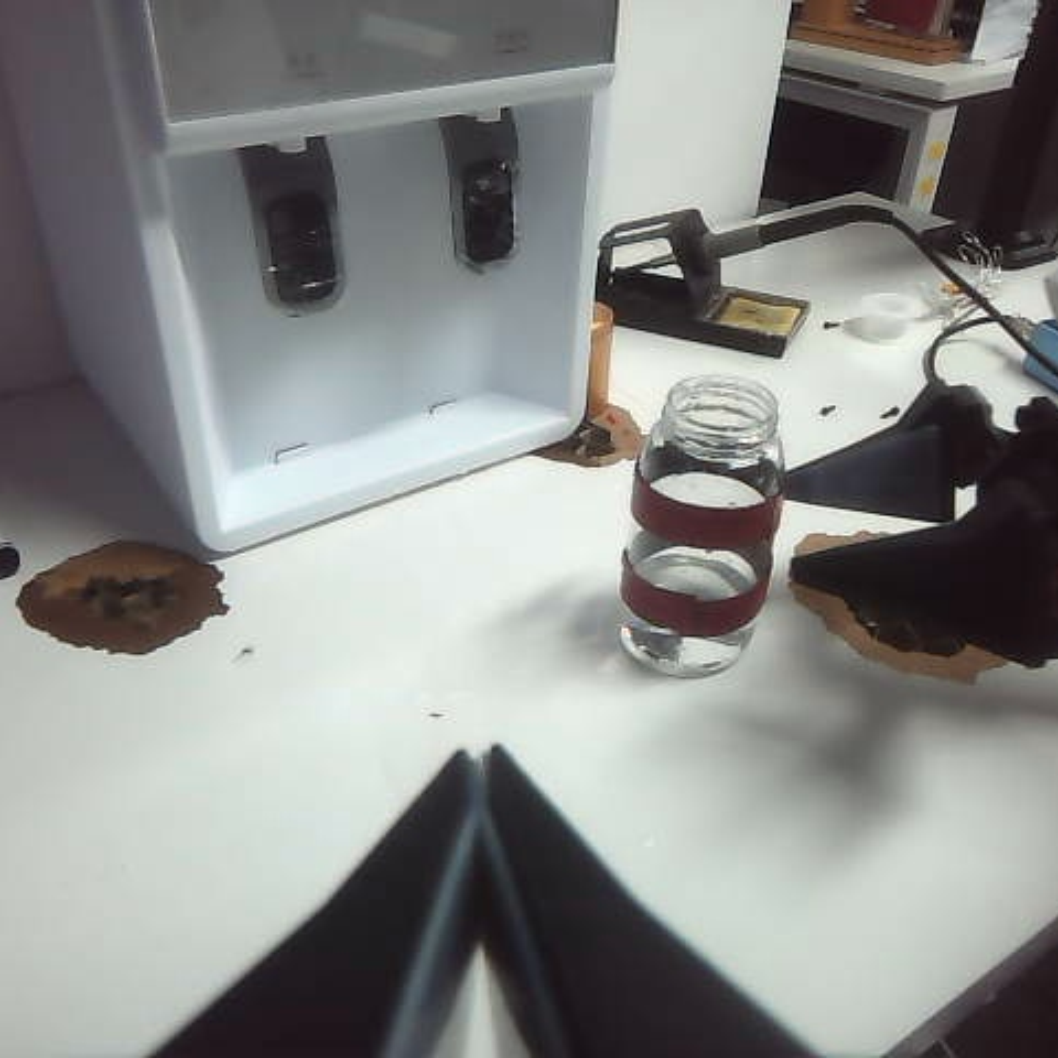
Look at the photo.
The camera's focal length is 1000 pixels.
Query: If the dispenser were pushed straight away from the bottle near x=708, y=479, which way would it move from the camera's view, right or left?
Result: left
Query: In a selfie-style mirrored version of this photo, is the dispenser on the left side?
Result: no
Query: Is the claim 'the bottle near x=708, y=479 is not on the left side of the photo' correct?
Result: yes
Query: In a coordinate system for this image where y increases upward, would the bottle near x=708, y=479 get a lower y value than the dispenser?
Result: yes
